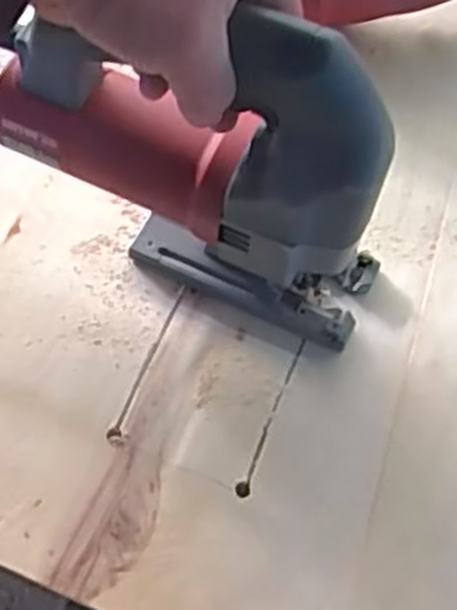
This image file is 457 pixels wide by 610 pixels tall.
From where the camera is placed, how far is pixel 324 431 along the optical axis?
19.95 inches

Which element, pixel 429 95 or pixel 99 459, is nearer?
pixel 99 459

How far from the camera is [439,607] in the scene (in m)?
0.464

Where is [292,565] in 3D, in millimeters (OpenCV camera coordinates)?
(36, 146, 466)

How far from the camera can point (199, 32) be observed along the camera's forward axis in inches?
13.86

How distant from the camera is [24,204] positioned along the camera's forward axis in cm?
56.5

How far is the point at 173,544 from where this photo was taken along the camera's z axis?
0.467 m

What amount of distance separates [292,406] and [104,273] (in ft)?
0.495

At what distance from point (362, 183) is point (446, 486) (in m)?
0.200

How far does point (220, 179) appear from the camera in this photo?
1.486 ft

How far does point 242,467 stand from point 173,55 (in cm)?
24.7

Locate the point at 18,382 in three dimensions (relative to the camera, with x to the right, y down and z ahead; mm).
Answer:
(-128, 47, 502)

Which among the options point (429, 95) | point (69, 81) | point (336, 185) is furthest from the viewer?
point (429, 95)

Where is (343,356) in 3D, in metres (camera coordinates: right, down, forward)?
(0.073, 0.033, 0.532)

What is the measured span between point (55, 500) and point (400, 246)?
0.942 ft

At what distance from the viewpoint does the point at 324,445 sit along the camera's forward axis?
503 millimetres

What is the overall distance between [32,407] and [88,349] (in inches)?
2.00

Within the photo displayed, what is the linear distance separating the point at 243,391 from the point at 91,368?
0.314 ft

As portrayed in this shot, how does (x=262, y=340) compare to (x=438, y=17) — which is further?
(x=438, y=17)

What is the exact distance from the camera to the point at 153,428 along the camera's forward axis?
0.497 metres

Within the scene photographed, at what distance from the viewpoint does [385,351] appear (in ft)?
1.761

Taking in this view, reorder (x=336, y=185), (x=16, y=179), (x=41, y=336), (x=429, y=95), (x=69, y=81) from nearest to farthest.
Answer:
(x=336, y=185) < (x=69, y=81) < (x=41, y=336) < (x=16, y=179) < (x=429, y=95)
